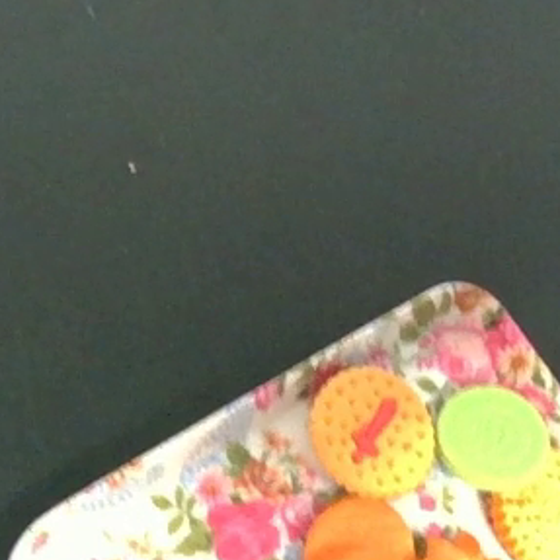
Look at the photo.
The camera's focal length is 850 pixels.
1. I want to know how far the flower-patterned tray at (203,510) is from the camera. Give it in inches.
Roughly 11.4 inches.
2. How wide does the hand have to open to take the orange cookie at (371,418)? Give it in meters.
Maybe 0.049 meters.
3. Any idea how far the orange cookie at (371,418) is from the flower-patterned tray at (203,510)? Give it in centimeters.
Looks like 6.7 centimeters.
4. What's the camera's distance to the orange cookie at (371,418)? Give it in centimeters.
Looks like 30.9 centimeters.
